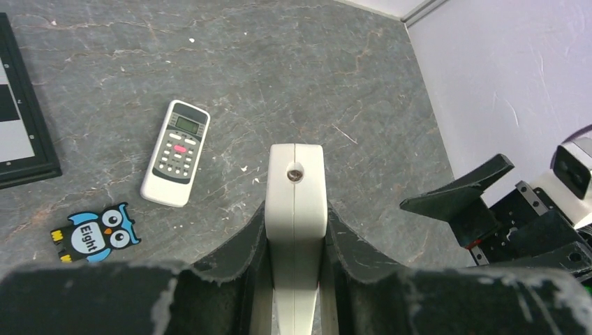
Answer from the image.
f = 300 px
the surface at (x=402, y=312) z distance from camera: 4.0 cm
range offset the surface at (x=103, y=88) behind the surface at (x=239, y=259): 27.5 cm
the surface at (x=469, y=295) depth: 3.2 cm
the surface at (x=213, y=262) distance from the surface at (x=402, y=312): 5.2 cm
